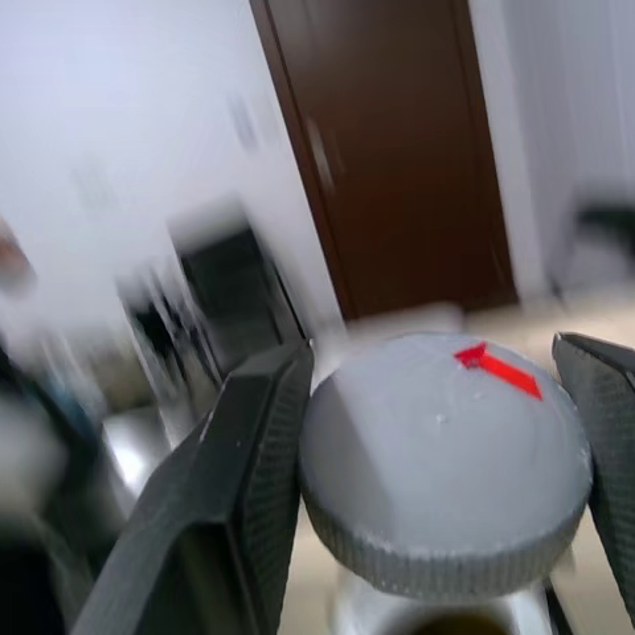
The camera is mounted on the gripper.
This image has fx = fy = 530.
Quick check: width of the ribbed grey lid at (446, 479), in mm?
43
